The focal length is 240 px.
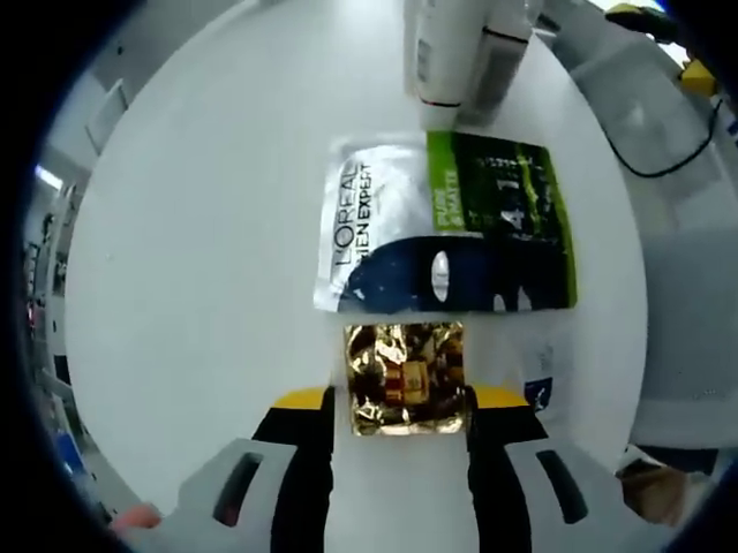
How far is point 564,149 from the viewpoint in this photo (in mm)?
143

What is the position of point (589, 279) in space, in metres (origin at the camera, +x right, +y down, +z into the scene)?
(0.136, -0.003, 0.128)

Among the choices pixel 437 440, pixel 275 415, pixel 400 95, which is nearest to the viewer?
pixel 275 415

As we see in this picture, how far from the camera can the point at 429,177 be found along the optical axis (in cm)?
13.4

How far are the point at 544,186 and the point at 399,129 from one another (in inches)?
4.24

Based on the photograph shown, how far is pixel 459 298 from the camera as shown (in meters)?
0.124

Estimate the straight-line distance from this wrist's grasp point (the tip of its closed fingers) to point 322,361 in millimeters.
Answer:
37

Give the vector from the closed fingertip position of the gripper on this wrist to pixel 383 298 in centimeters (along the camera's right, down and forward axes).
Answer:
(-0.2, -4.2, 0.1)

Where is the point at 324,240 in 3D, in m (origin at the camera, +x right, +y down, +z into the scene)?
(-0.039, -0.024, 0.134)

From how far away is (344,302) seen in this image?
126 millimetres

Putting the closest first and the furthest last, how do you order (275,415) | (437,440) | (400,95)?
(275,415), (437,440), (400,95)

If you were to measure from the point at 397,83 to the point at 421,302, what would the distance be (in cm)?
17.9

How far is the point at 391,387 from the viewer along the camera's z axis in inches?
4.76

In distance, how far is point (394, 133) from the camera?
0.144 meters

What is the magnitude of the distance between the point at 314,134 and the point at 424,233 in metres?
0.112

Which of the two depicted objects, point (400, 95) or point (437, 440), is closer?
point (437, 440)

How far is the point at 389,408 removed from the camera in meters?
0.119

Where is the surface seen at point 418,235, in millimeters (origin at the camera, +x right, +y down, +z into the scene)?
(13, -25, 129)

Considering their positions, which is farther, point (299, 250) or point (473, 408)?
point (299, 250)

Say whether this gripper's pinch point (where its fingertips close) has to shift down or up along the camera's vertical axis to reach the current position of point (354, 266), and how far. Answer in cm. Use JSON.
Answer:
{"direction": "up", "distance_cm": 5.9}

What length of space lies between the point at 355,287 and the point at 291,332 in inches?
1.82

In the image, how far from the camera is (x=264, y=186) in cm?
14.2

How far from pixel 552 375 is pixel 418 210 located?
0.131 metres

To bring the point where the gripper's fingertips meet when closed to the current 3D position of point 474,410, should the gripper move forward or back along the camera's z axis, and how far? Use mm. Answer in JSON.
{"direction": "back", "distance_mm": 45}

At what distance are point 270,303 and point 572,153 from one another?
25.4 cm

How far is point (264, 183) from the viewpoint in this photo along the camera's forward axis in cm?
14.2

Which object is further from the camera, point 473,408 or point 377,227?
point 377,227
